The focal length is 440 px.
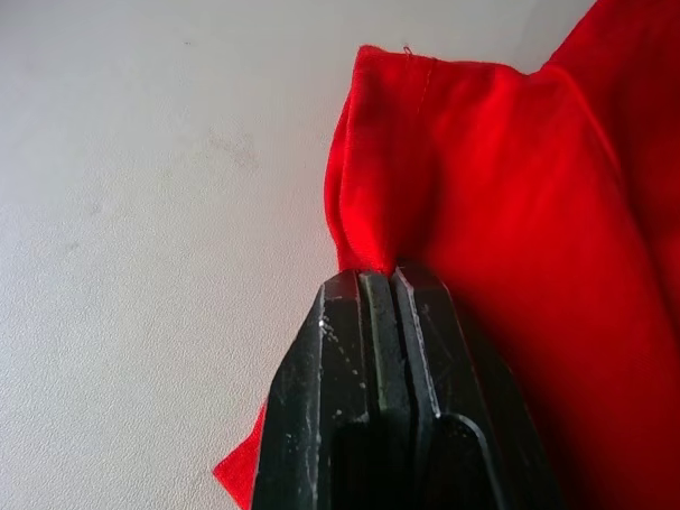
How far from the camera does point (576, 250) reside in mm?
93

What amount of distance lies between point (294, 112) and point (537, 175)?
74 millimetres

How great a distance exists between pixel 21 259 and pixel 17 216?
16mm

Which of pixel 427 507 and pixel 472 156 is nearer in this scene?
pixel 427 507

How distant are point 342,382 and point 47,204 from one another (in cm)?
11.9

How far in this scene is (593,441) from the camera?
0.077 metres

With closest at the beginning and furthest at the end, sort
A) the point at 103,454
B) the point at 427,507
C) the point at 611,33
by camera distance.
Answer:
the point at 427,507
the point at 103,454
the point at 611,33

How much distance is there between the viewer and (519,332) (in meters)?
0.088

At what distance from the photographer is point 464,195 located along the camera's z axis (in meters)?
0.105

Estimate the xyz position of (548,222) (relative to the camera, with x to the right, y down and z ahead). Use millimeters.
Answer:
(46, -7, 98)

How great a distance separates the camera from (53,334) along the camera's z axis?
111 millimetres

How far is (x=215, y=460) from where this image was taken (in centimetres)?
9.4

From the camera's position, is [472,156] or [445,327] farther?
[472,156]

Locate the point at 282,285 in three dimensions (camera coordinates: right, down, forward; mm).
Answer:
(-14, 8, 111)

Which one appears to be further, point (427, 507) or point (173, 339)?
point (173, 339)

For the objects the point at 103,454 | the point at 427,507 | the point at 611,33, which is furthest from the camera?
the point at 611,33

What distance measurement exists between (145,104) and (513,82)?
0.378 ft

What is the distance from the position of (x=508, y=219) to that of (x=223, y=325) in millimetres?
72

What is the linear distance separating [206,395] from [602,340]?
0.084m

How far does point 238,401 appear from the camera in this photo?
0.099m

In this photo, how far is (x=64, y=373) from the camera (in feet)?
0.347

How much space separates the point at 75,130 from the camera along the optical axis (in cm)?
14.3

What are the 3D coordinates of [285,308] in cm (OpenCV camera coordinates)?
(-1.3, 1.3, 10.8)
